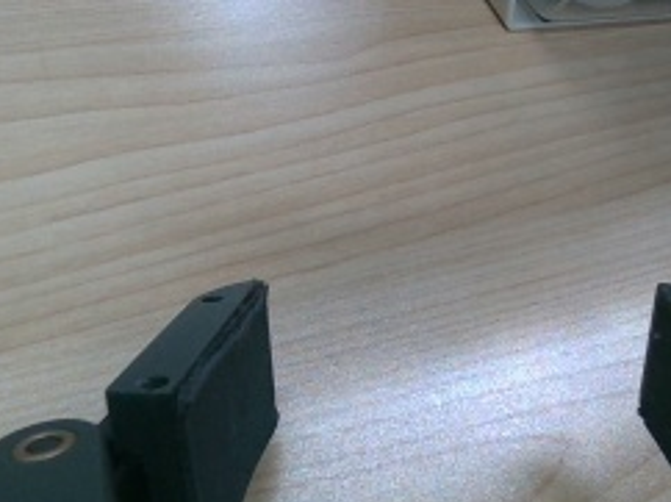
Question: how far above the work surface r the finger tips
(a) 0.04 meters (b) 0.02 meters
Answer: b

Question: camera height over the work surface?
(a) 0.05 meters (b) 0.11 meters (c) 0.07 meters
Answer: b

